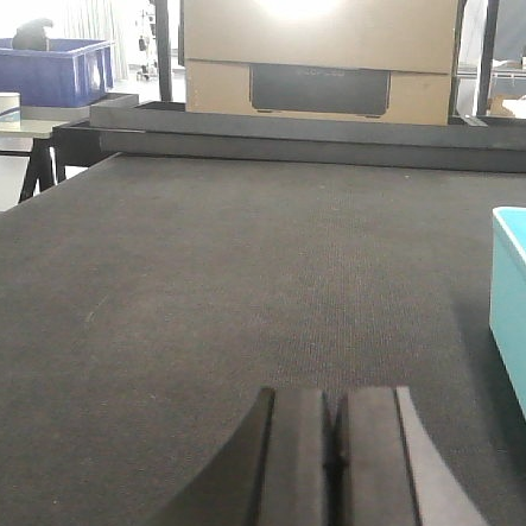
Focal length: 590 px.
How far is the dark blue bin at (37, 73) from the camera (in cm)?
141.8
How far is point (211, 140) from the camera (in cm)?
100.2
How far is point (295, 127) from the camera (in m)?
0.993
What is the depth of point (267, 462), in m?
0.086
